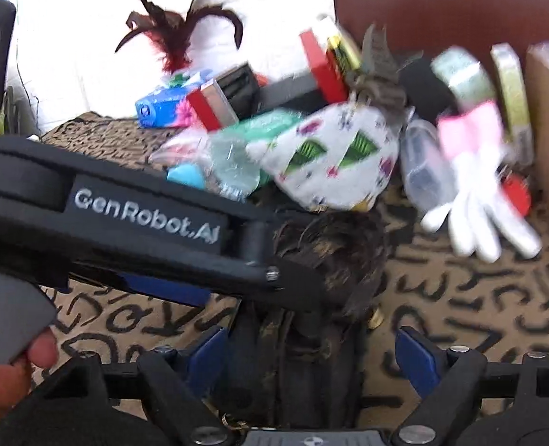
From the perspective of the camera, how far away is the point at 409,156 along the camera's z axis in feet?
0.914

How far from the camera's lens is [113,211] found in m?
0.073

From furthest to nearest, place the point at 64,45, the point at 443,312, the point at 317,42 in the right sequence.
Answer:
the point at 64,45 > the point at 317,42 > the point at 443,312

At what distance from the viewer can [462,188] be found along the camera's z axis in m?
0.254

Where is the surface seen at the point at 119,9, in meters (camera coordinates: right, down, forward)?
(-0.333, -0.444, 0.589)

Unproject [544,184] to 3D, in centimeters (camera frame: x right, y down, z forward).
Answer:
(25.4, -4.2, 26.5)

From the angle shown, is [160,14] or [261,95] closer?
[261,95]

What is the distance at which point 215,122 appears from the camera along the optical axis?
37.0 centimetres

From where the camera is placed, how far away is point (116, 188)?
73 mm

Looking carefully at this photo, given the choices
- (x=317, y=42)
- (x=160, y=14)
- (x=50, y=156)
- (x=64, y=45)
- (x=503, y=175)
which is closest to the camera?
(x=50, y=156)

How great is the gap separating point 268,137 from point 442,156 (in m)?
0.156

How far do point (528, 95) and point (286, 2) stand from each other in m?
0.366

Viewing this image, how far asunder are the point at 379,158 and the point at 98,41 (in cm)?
71.8

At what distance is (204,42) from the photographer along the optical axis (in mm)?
564

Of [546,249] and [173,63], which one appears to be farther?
[173,63]

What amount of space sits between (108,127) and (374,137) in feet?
1.963

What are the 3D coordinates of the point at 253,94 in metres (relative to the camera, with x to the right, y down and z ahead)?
(-0.029, -0.165, 0.433)

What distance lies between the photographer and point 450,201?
0.251 metres

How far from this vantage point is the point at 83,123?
75.7 centimetres

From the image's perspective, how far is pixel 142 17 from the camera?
1.724ft

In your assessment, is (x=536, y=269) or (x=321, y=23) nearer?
(x=536, y=269)

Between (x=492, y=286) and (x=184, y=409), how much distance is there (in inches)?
8.17

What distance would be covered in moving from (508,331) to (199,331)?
18.9 centimetres
